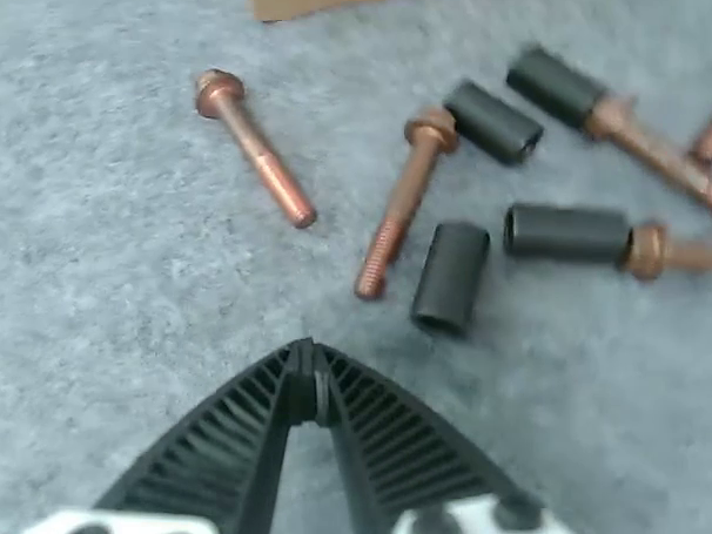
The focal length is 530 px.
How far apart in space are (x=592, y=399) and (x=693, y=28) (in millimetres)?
172

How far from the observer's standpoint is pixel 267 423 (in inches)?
3.91

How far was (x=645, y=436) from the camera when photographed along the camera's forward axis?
0.504 feet

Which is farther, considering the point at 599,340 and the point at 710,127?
the point at 710,127

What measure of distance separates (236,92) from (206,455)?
0.157 m

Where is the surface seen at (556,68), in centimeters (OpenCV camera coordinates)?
(7.4, -7.3, 19.7)

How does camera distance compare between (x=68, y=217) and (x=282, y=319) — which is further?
(x=68, y=217)

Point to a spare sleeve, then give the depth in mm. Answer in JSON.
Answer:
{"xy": [450, 276], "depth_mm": 163}

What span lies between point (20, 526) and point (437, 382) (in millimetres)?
130

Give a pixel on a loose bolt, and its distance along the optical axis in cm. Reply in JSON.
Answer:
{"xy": [400, 205], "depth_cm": 18.1}

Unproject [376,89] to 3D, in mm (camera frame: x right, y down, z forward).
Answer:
(8, -73, 219)

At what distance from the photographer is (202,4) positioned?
9.75 inches

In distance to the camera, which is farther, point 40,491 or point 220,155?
point 220,155

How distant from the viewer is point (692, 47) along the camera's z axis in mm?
220

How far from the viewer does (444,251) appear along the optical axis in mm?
167

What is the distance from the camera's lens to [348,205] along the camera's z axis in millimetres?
193

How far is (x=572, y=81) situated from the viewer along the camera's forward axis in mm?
194

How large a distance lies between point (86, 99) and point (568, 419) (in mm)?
222

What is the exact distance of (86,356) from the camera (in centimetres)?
17.3
